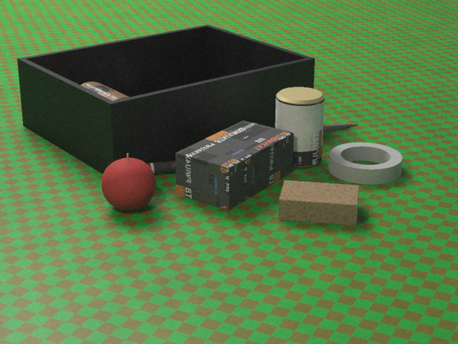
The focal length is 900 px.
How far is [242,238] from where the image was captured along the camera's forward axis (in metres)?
1.161

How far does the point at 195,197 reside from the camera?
1266 mm

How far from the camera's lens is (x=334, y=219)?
119.6cm

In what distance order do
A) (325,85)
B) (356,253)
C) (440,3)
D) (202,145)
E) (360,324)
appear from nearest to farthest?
(360,324), (356,253), (202,145), (325,85), (440,3)

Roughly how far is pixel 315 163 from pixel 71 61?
477mm

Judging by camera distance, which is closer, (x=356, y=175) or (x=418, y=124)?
(x=356, y=175)

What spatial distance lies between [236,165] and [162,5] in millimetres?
1300

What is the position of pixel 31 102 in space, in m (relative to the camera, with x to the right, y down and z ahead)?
(-0.329, -0.116, 1.495)

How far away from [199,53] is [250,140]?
1.515 feet

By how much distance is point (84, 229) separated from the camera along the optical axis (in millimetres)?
1181

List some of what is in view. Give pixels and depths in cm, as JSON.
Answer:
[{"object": "can", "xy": [302, 122], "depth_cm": 134.4}, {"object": "box", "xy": [318, 203], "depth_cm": 119.1}]

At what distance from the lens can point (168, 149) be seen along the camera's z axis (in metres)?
1.375

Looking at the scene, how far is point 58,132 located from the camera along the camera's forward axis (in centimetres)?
144.2

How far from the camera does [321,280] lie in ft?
3.481

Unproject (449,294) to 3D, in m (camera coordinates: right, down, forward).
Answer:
(0.254, 0.141, 1.032)

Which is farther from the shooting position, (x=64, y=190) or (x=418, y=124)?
(x=418, y=124)

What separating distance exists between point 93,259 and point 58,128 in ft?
1.288

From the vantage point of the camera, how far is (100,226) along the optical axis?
1191 millimetres
